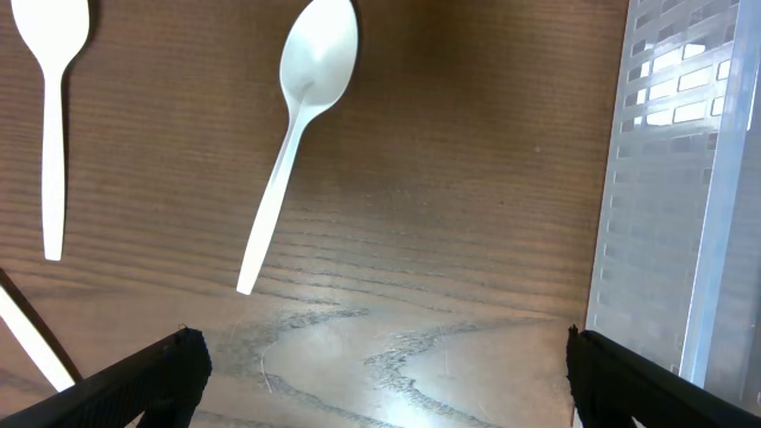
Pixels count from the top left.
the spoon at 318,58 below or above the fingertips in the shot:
above
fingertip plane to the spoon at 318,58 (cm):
15.0
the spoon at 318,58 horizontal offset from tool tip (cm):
left 3.4
